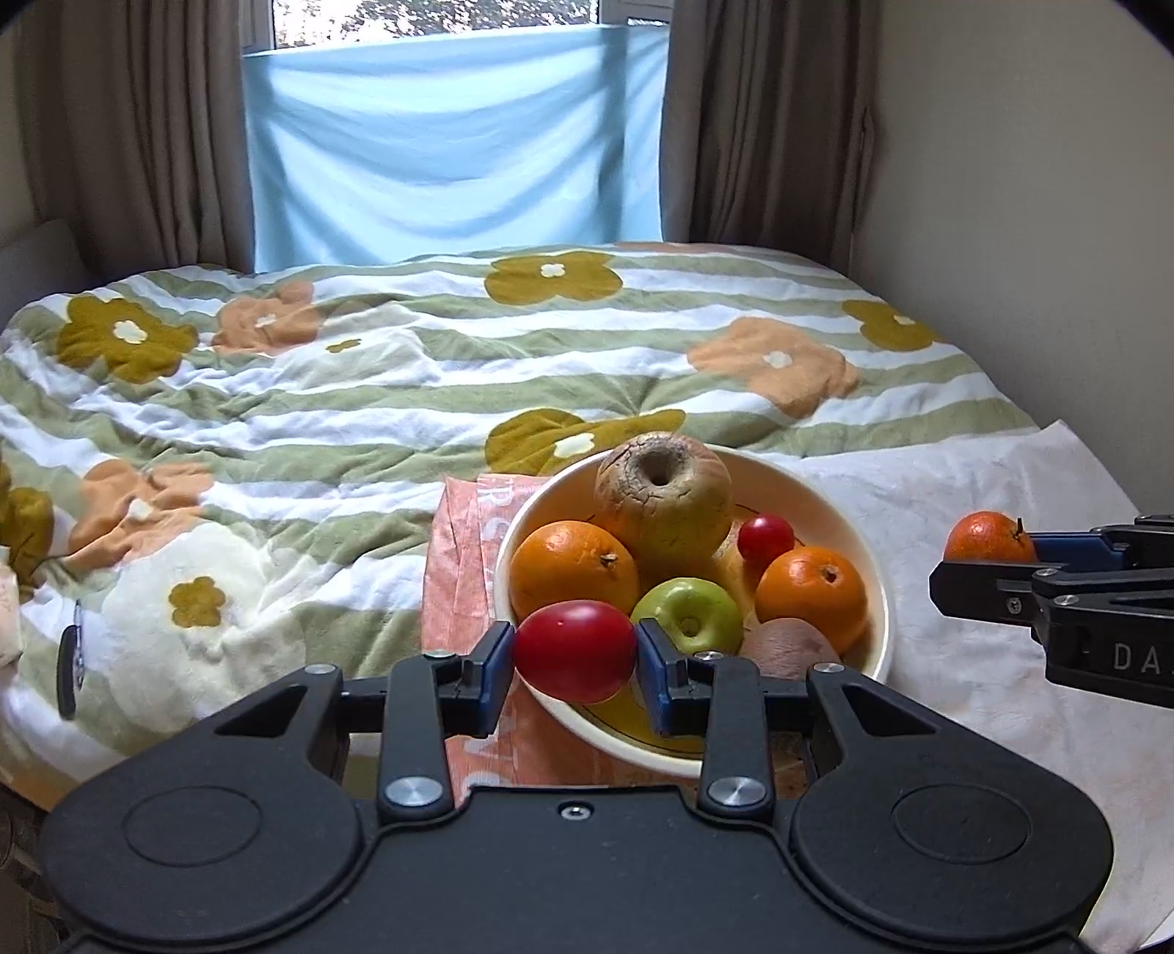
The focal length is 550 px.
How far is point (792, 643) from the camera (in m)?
0.201
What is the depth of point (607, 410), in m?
0.740
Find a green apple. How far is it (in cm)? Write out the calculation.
Location: (695, 610)
Edge pixels: (652, 589), (740, 644)
Apparent size = √((740 − 652)² + (644 − 589)²) = 104 px
Real size ≈ 4.3 cm
Depth = focal length × real size ÷ apparent size = 550 × 4.3 ÷ 104 = 22.7 cm
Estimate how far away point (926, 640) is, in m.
0.261
